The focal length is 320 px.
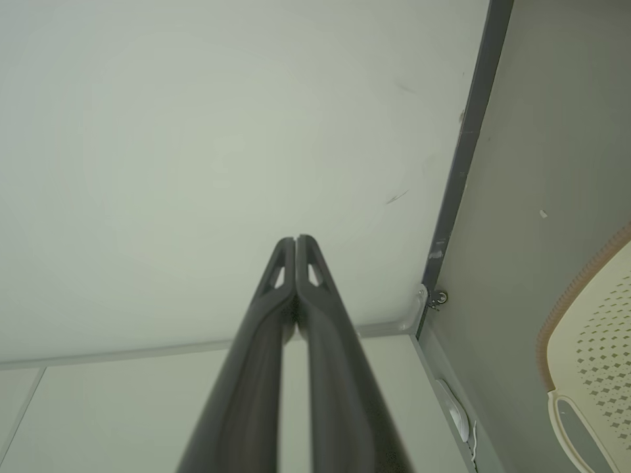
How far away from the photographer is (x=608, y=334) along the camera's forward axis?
14.31 inches

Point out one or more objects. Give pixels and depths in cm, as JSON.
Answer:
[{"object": "basket", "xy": [630, 315], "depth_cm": 35.0}]

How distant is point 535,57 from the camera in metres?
0.541

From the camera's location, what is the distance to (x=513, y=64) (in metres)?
0.587

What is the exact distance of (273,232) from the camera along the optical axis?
737mm

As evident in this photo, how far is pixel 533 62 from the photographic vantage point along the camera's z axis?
54.7cm
